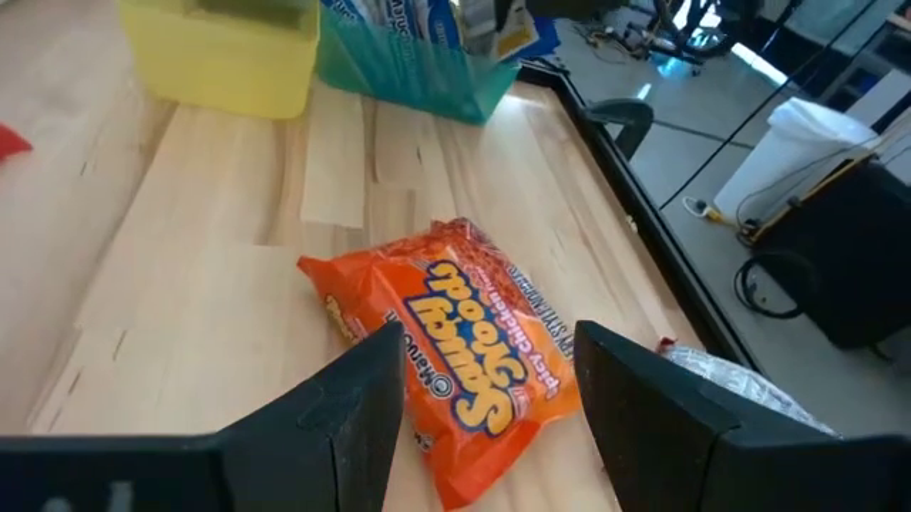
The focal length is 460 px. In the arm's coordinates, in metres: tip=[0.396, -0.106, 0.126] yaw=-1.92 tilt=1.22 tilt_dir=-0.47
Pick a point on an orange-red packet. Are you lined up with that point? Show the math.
Orange-red packet: pixel (437, 282)
Where the gripper would land if it went straight down: below the image
Error right in the image ≈ 0.009 m
Error up in the image ≈ 0.101 m
Image right, in the arm's axes = (cos(yaw), sin(yaw)) = (cos(-1.92), sin(-1.92)) = (-0.342, -0.940)
Image up, in the arm's axes = (-sin(yaw), cos(yaw)) = (0.940, -0.342)
Move = error right × image right + error up × image up = 0.009 × (-0.342, -0.940) + 0.101 × (0.940, -0.342) = (0.092, -0.043) m
New position = tip + move = (0.396, -0.106) + (0.092, -0.043) = (0.488, -0.149) m
Distance to move = √(0.092² + (-0.043)²) = 0.102 m
Lined up (within 0.02 m)? 0.102 ≥ 0.02, so no
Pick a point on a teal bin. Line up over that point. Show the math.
Teal bin: pixel (390, 66)
Where the gripper would land if it went straight down: below the image
Error right in the image ≈ -0.045 m
Error up in the image ≈ 0.354 m
Image right, in the arm's axes = (cos(yaw), sin(yaw)) = (cos(-1.92), sin(-1.92)) = (-0.342, -0.940)
Image up, in the arm's axes = (-sin(yaw), cos(yaw)) = (0.940, -0.342)
Move = error right × image right + error up × image up = -0.045 × (-0.342, -0.940) + 0.354 × (0.940, -0.342) = (0.348, -0.079) m
New position = tip + move = (0.396, -0.106) + (0.348, -0.079) = (0.744, -0.185) m
Distance to move = √(0.348² + (-0.079)²) = 0.357 m
Lined up already (within 0.02 m)? 0.357 ≥ 0.02, so no
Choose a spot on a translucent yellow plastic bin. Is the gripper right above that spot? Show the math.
Translucent yellow plastic bin: pixel (222, 61)
Where the gripper would land if it went straight down: below the image
Error right in the image ≈ -0.154 m
Error up in the image ≈ 0.257 m
Image right, in the arm's axes = (cos(yaw), sin(yaw)) = (cos(-1.92), sin(-1.92)) = (-0.342, -0.940)
Image up, in the arm's axes = (-sin(yaw), cos(yaw)) = (0.940, -0.342)
Move = error right × image right + error up × image up = -0.154 × (-0.342, -0.940) + 0.257 × (0.940, -0.342) = (0.294, 0.057) m
New position = tip + move = (0.396, -0.106) + (0.294, 0.057) = (0.690, -0.049) m
Distance to move = √(0.294² + 0.057²) = 0.299 m
Lined up (within 0.02 m)? 0.299 ≥ 0.02, so no
